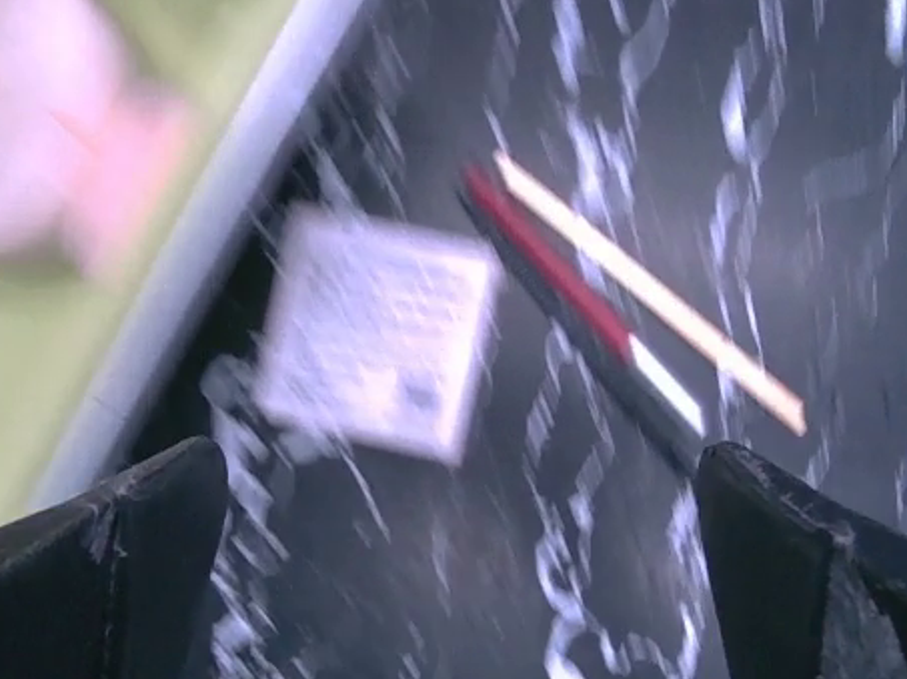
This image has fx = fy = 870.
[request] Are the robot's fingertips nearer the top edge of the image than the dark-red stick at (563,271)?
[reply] No.
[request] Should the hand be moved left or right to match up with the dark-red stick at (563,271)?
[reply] Hmm, right.
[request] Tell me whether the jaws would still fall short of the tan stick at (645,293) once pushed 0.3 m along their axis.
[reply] no
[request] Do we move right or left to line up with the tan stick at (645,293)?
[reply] Looks like right.
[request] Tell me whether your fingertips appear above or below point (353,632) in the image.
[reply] In the image, the fingertips are above point (353,632).
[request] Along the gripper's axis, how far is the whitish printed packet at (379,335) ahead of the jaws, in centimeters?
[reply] It's 14.2 cm.
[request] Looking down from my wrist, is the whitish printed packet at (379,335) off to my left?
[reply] yes
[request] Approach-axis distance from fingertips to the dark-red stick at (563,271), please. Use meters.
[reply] That'd be 0.161 m.
